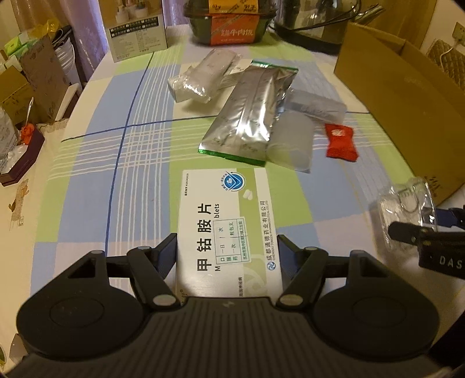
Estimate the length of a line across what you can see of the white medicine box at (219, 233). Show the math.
Real span ≈ 6.7 cm
Endpoints: (177, 232), (276, 235)
Span in the image = √((276 − 177)² + (235 − 232)²) = 99 px
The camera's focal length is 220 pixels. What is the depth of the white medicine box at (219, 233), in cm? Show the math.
Depth = focal length × real span ÷ span in the image = 220 × 6.7 ÷ 99 = 14.9 cm
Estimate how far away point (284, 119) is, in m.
0.262
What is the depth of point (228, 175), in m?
0.169
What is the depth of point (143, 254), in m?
0.092
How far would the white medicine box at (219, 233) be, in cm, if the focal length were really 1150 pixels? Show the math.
Depth = focal length × real span ÷ span in the image = 1150 × 6.7 ÷ 99 = 77.8 cm
